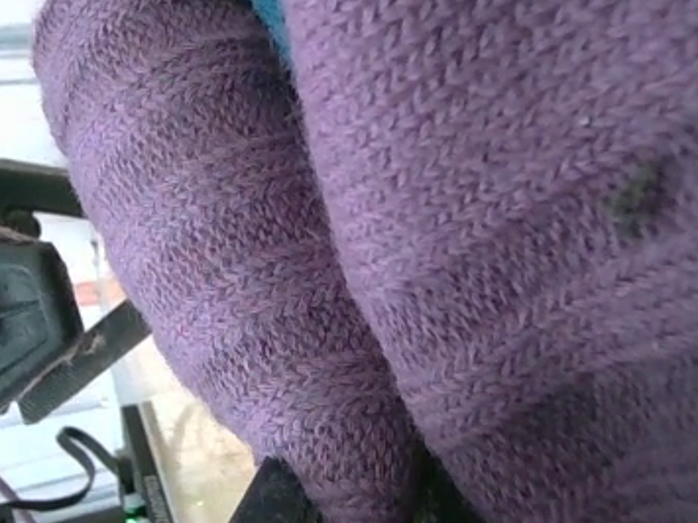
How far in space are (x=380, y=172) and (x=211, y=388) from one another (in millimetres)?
36

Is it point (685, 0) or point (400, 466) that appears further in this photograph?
point (400, 466)

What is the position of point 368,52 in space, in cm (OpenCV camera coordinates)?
(0.2, -1.7, 6.3)

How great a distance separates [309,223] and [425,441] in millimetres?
26

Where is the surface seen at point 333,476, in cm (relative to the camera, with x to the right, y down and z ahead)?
(-0.2, 2.1, 7.7)

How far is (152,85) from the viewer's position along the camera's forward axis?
0.291 ft

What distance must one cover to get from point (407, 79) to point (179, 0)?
0.041 m

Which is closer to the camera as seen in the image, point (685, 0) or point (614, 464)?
point (685, 0)

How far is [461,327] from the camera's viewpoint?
0.071m

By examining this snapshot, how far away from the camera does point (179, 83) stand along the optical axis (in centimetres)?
8.8

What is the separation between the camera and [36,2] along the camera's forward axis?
1.828 feet

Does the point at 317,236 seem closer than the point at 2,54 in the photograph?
Yes

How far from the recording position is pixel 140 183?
3.53 inches

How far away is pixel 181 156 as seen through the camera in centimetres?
8.8

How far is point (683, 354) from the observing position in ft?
0.209

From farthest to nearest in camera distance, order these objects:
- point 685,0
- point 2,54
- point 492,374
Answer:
1. point 2,54
2. point 492,374
3. point 685,0

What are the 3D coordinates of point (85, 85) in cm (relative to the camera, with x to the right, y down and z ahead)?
(-3.2, -2.1, 9.2)

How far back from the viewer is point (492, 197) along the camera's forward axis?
6.4 centimetres

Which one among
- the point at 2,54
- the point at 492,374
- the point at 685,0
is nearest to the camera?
the point at 685,0

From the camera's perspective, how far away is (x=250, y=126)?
8.7 centimetres

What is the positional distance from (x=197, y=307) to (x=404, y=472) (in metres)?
0.029

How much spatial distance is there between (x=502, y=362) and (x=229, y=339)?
1.22 inches

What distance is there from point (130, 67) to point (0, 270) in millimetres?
44
